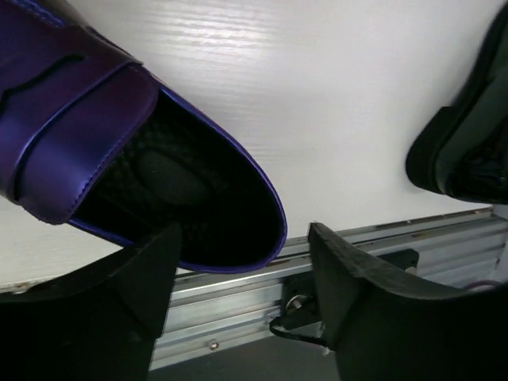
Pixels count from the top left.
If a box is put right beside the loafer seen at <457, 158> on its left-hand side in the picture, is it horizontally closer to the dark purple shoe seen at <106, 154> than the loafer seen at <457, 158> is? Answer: Yes.
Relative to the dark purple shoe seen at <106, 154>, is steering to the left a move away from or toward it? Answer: Toward.
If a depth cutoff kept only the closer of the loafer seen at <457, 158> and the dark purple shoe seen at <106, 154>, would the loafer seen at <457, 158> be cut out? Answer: Yes.
